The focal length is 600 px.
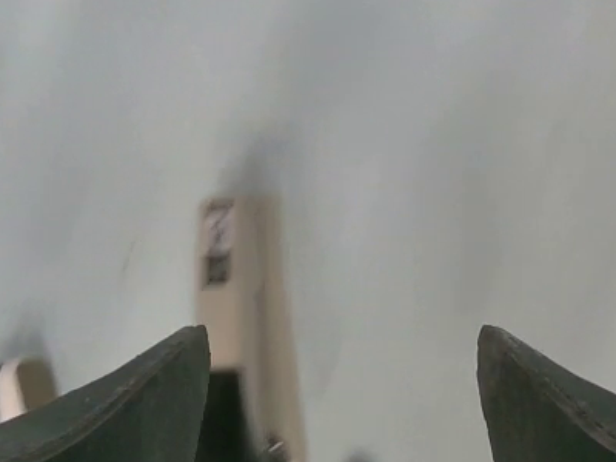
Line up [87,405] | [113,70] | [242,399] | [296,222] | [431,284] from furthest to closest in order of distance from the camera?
[113,70], [296,222], [431,284], [242,399], [87,405]

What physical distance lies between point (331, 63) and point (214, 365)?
0.15 meters

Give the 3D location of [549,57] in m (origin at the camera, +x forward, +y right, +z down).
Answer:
(0.255, 0.103, -0.074)

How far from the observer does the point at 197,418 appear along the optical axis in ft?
0.45

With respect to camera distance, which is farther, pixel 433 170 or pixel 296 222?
pixel 296 222

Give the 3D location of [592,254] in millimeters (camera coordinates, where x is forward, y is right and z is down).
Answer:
(244, 119, 10)

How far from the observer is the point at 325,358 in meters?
0.28

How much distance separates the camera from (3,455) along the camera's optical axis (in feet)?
0.24

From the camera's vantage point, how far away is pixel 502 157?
259 mm

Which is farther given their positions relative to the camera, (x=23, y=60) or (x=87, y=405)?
(x=23, y=60)

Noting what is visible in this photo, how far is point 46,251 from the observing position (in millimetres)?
344

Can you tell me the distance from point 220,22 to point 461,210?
0.506 feet

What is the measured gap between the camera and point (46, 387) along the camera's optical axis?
332mm

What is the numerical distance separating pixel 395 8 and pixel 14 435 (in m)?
0.25

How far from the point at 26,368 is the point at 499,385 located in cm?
28.2

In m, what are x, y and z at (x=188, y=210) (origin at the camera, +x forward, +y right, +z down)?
(0.314, -0.061, -0.010)

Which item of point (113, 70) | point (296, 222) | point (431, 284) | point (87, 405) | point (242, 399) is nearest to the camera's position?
point (87, 405)

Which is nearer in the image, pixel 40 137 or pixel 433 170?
pixel 433 170

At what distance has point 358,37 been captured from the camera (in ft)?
0.94

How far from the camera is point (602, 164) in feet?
0.80

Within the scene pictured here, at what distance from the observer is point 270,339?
0.913ft

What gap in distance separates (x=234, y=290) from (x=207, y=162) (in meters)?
0.09

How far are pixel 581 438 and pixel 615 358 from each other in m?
0.18
